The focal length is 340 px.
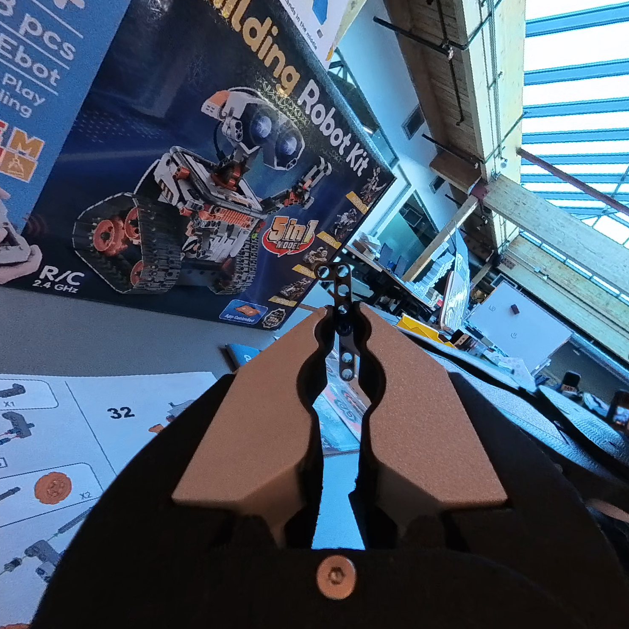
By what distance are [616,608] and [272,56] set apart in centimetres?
27.7

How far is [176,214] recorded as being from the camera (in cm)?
25.1

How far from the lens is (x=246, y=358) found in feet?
1.029

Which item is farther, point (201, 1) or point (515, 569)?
point (201, 1)

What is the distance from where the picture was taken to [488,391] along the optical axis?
139 millimetres

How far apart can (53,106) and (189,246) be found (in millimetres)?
107

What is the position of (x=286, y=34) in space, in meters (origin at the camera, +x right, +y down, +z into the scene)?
(-0.015, -0.165, 0.222)

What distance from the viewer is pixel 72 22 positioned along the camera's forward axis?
17.0cm

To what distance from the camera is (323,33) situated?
399 mm

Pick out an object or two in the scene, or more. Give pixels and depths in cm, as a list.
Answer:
- dark perforated beam (343, 320): 14.0 cm
- grey table (72, 338): 21.9 cm

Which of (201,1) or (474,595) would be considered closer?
(474,595)

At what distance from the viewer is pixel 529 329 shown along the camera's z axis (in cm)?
344.5

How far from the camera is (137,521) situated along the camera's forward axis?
6.2cm

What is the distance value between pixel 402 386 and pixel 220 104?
214mm

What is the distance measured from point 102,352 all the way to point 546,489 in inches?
9.35

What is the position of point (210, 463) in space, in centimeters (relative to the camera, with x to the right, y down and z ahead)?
(-2.1, 3.2, 7.1)

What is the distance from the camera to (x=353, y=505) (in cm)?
16.7
